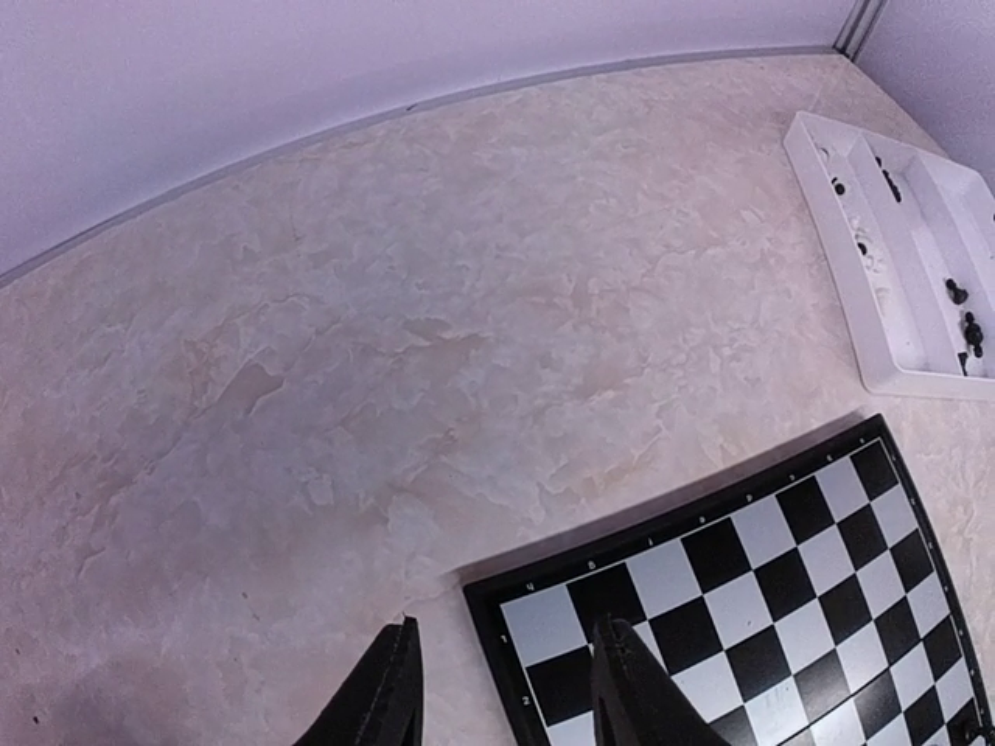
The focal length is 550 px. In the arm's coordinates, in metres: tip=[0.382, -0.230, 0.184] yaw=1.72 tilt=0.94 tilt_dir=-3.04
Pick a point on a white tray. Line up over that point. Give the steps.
White tray: at (893, 302)
Spot straight below the gripper: (483, 643)
Error right in the image ≈ 0.325 m
Error up in the image ≈ 0.214 m
Image right, in the arm's axes = (cos(yaw), sin(yaw)) = (cos(1.72), sin(1.72)) = (-0.149, 0.989)
Image up, in the arm's axes = (-sin(yaw), cos(yaw)) = (-0.989, -0.149)
Move = error right × image right + error up × image up = 0.325 × (-0.149, 0.989) + 0.214 × (-0.989, -0.149) = (-0.260, 0.290) m
New position = tip + move = (0.382, -0.230) + (-0.260, 0.290) = (0.122, 0.060) m
Length of the move = √((-0.260)² + 0.290²) = 0.389 m
Lined up before the move (within 0.02 m)? 0.389 ≥ 0.02, so no
